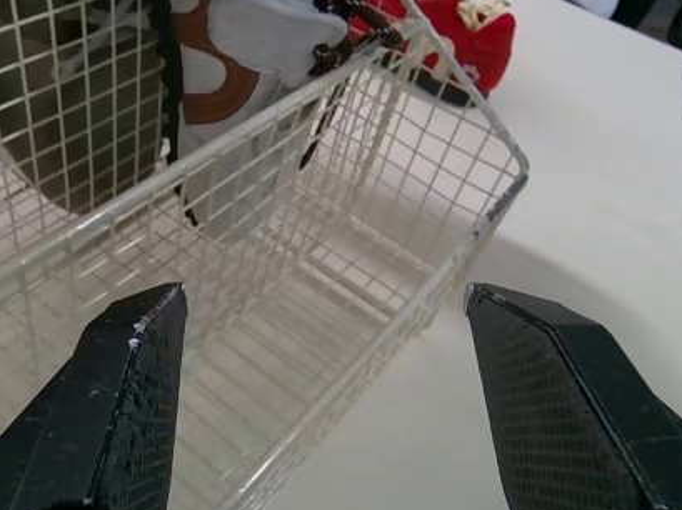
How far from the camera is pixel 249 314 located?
32.2cm

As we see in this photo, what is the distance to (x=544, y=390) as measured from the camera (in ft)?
0.25

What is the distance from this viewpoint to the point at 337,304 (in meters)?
0.34

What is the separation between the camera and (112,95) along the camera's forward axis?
24.5 centimetres

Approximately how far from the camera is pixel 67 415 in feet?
0.20

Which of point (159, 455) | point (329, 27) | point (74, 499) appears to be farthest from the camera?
point (329, 27)

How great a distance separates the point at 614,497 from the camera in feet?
0.21

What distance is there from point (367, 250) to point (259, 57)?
0.19 meters

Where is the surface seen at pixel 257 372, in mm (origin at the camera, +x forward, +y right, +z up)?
(300, -38, -54)

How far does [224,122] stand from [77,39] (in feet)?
0.20

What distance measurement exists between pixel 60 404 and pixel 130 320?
1.5cm

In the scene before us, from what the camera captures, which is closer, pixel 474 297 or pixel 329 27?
pixel 474 297

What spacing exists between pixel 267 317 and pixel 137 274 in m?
0.07

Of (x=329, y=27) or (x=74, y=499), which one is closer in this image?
(x=74, y=499)

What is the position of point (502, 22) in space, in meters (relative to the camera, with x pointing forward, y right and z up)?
(0.493, 0.117, 0.170)

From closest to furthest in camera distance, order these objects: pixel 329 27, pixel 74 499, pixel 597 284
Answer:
pixel 74 499
pixel 329 27
pixel 597 284

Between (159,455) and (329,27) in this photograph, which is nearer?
(159,455)

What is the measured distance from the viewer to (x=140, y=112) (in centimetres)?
26.4

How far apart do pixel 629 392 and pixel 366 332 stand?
0.874ft

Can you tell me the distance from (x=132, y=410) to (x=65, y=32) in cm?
18.6

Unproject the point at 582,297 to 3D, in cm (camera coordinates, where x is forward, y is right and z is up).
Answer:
(39.5, 13.9, -2.5)

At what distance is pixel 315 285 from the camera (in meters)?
0.35

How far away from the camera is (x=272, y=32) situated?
0.19 metres
